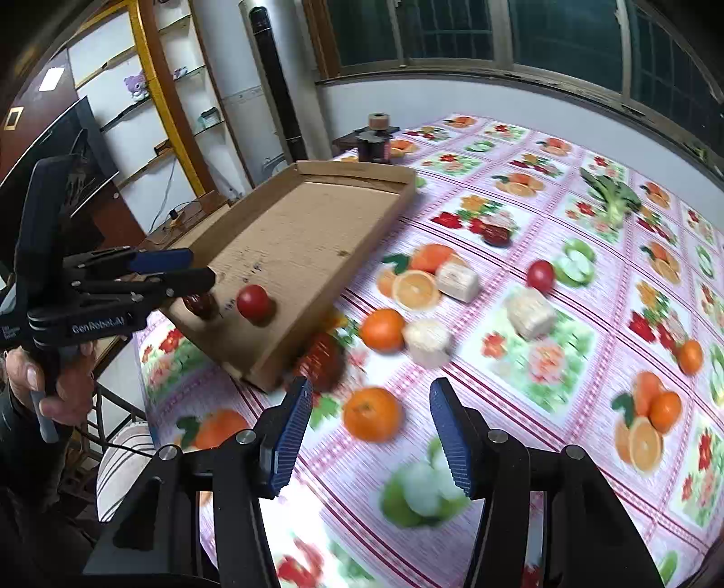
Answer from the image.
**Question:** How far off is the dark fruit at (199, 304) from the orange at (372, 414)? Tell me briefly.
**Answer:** 201 millimeters or so.

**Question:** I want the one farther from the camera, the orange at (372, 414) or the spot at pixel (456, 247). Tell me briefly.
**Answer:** Farther: the spot at pixel (456, 247)

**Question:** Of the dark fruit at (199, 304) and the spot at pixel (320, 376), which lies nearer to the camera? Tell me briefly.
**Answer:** The spot at pixel (320, 376), I think.

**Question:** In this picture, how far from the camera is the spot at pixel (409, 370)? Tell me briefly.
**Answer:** Close to 196 millimeters.

